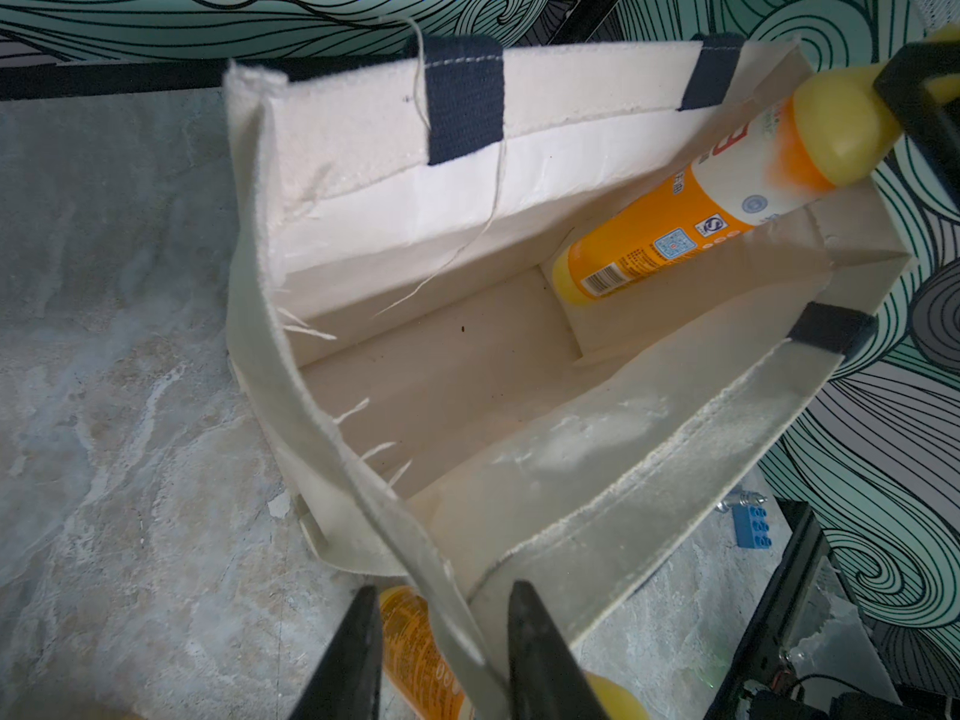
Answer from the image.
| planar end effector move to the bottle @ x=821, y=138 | right 182 millimetres; up 93 millimetres |
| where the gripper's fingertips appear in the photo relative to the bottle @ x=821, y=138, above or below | below |
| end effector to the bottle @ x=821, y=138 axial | 155 millimetres |
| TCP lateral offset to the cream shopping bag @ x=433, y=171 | left 2 millimetres |
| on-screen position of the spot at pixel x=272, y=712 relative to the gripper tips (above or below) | below |
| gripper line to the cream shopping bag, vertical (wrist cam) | up 82 millimetres |
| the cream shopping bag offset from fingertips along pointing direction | 91 millimetres |
